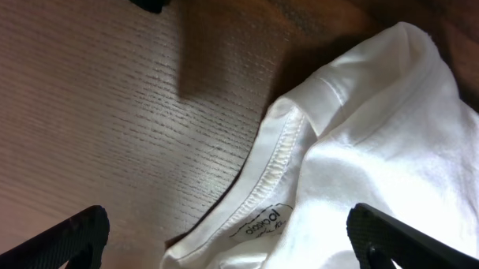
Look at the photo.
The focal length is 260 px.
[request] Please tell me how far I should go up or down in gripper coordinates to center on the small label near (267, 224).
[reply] The TCP, moving up or down in gripper coordinates to center on the small label near (267, 224), needs to go 6.2 cm down.
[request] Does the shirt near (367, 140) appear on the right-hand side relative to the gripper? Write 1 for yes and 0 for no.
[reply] 1
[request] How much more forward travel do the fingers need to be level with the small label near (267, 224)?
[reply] Ignoring sideways offset, the small label near (267, 224) is ahead of the fingertips along the gripper's pointing direction by 5.5 cm.
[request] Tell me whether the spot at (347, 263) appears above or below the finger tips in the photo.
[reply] The spot at (347, 263) appears below the finger tips in the photo.
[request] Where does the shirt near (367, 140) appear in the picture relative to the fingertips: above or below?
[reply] In the picture, the shirt near (367, 140) is above the fingertips.
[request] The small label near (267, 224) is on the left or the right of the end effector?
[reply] The lateral correction needed for the small label near (267, 224) is to the right.
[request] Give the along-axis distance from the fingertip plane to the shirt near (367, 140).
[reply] The along-axis distance from the fingertips to the shirt near (367, 140) works out to 2.6 cm.
